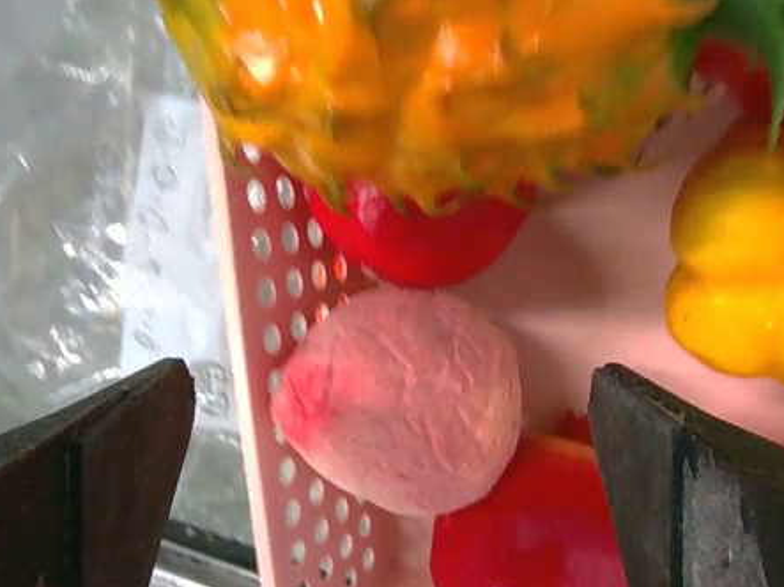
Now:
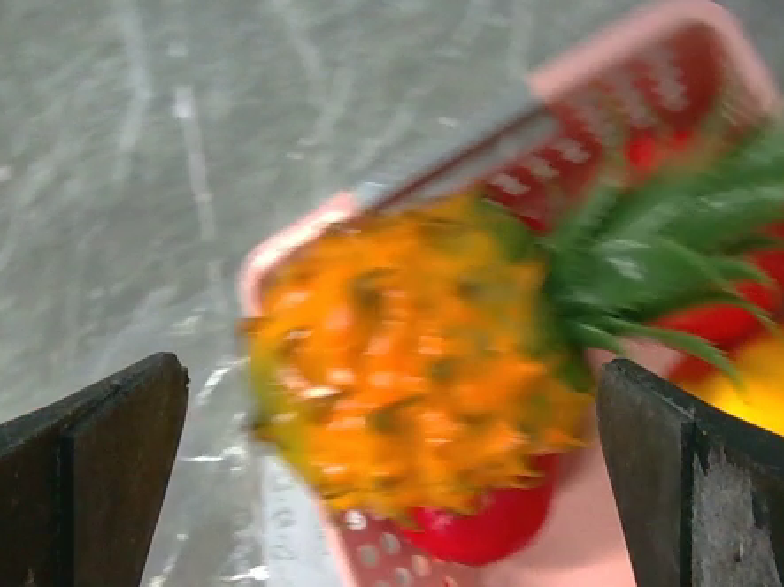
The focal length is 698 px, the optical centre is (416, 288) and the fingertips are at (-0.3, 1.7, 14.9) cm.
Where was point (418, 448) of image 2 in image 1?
[415, 81]
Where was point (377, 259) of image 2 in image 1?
out of view
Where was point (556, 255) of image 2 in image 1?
out of view
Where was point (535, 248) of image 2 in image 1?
out of view
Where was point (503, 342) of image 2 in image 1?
out of view
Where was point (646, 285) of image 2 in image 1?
out of view
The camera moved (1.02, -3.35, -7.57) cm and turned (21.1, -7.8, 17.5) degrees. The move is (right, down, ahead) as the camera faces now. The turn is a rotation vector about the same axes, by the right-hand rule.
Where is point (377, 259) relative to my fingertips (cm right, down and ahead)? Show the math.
Match in image 1: out of view, so can't triangulate
Depth ≈ 18.6 cm
Right of the camera = (x − centre x) × depth / focal length = (377 − 416) × 18.6 / 698 = -1.0 cm
Down from the camera = (y − centre y) × depth / focal length = (259 − 288) × 18.6 / 698 = -0.8 cm
Offset = (right, down, depth) − fingertips = (-1.0, -0.8, 18.6) − (-0.3, 1.7, 14.9) = (-0.7, -2.5, 3.7) cm
Between the fingers? no
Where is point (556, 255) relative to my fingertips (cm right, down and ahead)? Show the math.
Match in image 1: out of view, so can't triangulate
Depth ≈ 19.4 cm
Right of the camera = (x − centre x) × depth / focal length = (556 − 416) × 19.4 / 698 = 3.9 cm
Down from the camera = (y − centre y) × depth / focal length = (255 − 288) × 19.4 / 698 = -0.9 cm
Offset = (right, down, depth) − fingertips = (3.9, -0.9, 19.4) − (-0.3, 1.7, 14.9) = (4.2, -2.6, 4.5) cm
Between the fingers? no
